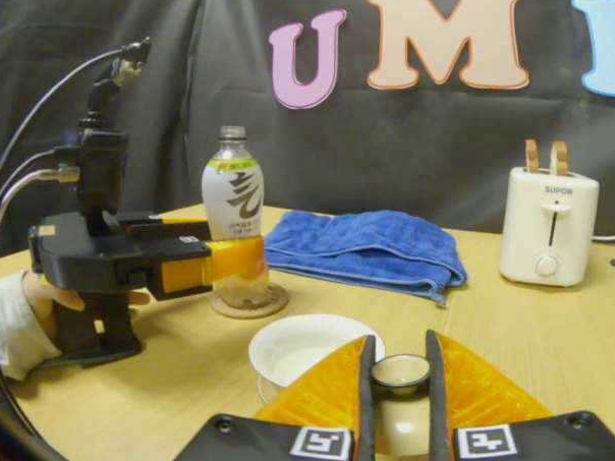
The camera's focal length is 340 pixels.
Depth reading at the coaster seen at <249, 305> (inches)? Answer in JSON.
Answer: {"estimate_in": 14.0}
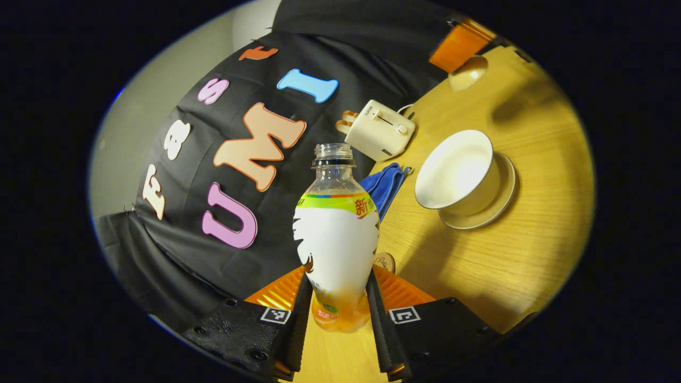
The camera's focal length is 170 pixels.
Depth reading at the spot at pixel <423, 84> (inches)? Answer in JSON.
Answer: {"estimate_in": 28.1}
